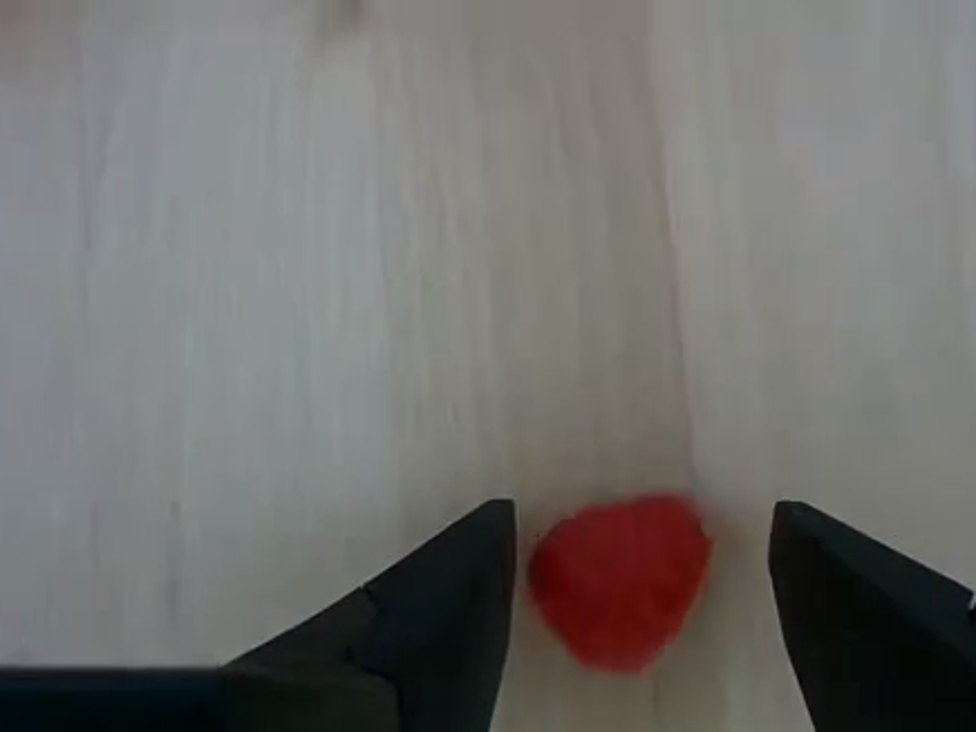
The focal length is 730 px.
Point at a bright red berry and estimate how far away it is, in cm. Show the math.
Pixel: (621, 583)
Edges: (558, 637), (693, 503)
Size in the image = √((693 - 558)² + (637 - 503)²) = 190 px
Real size ≈ 3.1 cm
Depth = focal length × real size / size in the image = 730 × 3.1 / 190 = 11.9 cm
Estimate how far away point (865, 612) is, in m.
0.076
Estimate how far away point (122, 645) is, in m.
0.118
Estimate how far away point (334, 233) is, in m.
0.127
